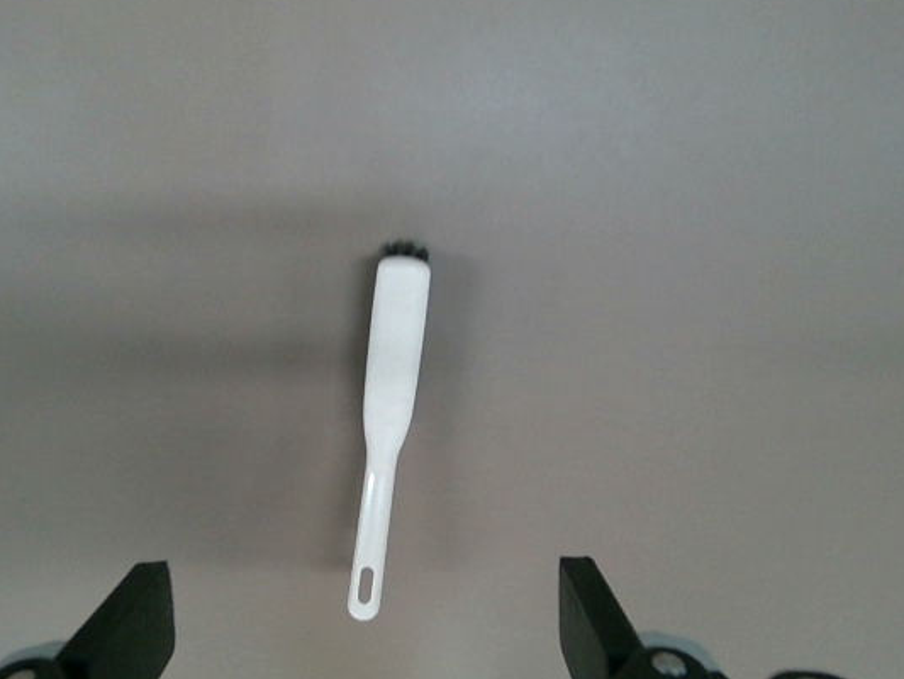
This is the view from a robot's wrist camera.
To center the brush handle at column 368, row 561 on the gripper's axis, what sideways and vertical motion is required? 0.7 inches to the left, then 6.0 inches down
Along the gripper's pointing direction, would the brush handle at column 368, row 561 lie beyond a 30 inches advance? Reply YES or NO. NO
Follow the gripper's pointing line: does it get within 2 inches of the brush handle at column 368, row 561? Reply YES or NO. NO
